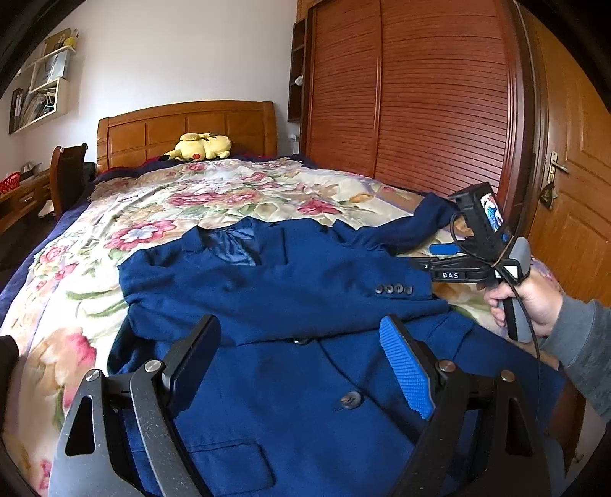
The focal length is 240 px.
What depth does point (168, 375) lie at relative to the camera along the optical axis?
2.57 inches

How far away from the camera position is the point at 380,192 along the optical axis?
30.89 inches

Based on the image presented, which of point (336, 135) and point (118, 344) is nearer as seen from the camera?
point (118, 344)

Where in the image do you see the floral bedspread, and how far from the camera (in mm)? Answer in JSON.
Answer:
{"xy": [115, 214], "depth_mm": 638}

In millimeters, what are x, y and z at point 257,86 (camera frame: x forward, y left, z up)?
(1568, 350, 1417)

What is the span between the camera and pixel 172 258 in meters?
0.406

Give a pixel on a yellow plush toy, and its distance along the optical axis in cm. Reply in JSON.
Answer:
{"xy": [199, 147], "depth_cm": 133.1}

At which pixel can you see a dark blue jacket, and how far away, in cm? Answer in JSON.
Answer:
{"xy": [306, 275], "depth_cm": 38.5}

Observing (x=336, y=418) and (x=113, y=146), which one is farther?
(x=113, y=146)

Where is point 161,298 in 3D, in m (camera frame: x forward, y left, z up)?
(0.279, 0.188, -0.055)

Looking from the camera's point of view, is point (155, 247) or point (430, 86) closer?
point (155, 247)

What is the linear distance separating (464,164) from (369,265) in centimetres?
69.5

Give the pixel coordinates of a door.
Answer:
(573, 191)

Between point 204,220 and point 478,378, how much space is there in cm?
66.1

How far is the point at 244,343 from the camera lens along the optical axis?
0.254m

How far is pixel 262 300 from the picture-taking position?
315mm

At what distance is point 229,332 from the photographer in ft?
0.867

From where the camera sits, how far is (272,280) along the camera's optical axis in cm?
36.0

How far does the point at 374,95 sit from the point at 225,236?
106.4 cm

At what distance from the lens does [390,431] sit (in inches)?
5.78

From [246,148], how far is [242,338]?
1741mm

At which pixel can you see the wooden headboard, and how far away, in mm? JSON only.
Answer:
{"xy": [183, 126], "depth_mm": 1385}

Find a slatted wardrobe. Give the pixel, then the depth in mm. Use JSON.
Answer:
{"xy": [420, 96], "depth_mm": 745}
